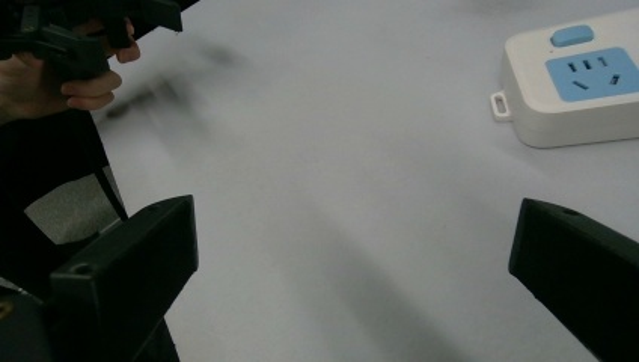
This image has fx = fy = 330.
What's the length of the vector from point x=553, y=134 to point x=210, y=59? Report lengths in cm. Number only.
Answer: 34.4
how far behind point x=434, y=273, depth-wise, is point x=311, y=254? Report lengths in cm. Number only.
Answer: 3.0
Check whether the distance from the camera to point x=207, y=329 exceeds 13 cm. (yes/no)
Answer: yes
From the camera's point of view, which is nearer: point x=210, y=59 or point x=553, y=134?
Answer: point x=553, y=134
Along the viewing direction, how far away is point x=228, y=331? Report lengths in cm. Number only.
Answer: 17.9
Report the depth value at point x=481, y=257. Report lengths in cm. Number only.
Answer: 15.7
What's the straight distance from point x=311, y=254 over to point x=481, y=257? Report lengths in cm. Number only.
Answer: 8.9
